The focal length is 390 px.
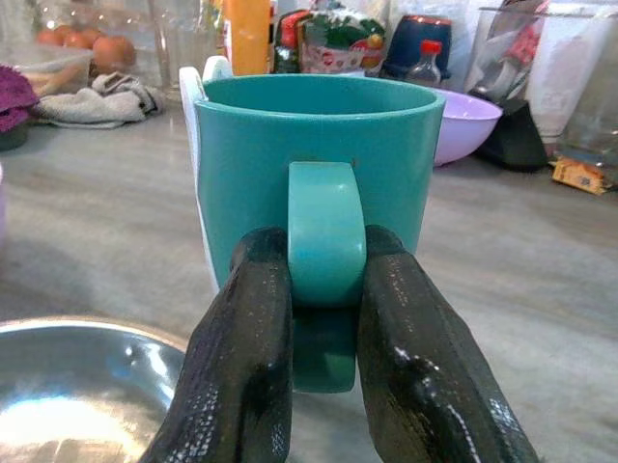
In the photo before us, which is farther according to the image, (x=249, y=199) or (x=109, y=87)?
(x=109, y=87)

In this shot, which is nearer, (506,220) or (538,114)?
(506,220)

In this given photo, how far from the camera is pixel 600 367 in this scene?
0.625ft

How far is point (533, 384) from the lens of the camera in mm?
177

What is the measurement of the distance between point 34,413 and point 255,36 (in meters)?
0.417

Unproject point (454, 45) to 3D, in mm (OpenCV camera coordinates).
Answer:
(178, -223, 479)

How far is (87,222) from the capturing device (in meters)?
0.268

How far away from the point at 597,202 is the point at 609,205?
1.0cm

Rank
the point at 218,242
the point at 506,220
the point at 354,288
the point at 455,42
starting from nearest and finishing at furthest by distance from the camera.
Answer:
1. the point at 354,288
2. the point at 218,242
3. the point at 506,220
4. the point at 455,42

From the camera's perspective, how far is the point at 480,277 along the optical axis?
9.76 inches

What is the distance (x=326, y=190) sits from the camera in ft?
0.277

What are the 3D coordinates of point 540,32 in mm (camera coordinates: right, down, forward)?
(250, -210, 421)

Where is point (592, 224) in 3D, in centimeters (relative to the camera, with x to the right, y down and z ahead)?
(24.1, -0.2, 33.0)

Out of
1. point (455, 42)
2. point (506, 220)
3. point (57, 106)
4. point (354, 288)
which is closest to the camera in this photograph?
point (354, 288)

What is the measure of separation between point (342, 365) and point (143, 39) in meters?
0.663

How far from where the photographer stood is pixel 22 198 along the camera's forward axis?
0.289 m

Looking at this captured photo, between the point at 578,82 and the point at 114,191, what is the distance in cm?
47.2

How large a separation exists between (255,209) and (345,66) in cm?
40.0

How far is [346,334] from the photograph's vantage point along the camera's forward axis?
0.079 m

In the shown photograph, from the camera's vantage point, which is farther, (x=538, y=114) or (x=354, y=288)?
(x=538, y=114)

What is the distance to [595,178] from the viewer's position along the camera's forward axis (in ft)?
1.344

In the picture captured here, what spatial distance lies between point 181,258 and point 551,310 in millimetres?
222

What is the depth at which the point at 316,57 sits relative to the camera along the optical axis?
0.457 m
